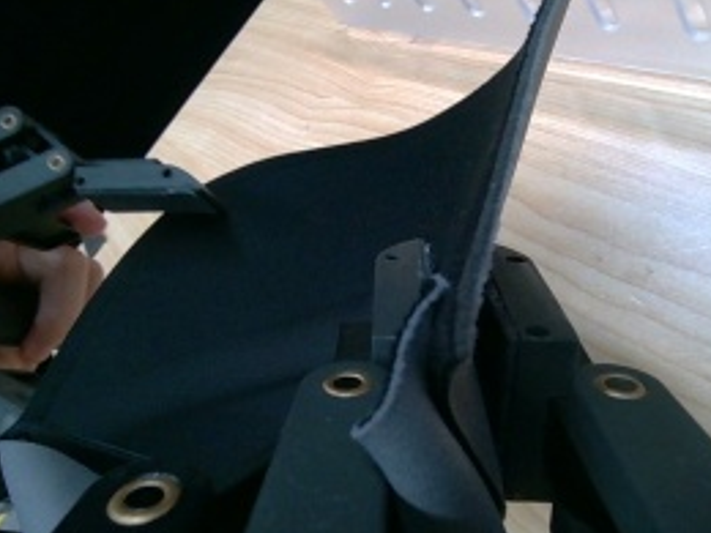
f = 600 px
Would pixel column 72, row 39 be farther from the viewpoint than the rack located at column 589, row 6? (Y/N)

Y

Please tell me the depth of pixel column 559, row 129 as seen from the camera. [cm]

26.4

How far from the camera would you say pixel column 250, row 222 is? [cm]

19.9

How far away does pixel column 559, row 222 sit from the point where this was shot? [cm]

24.3

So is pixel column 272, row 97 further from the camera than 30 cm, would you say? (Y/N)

Y

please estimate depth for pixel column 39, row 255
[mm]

247

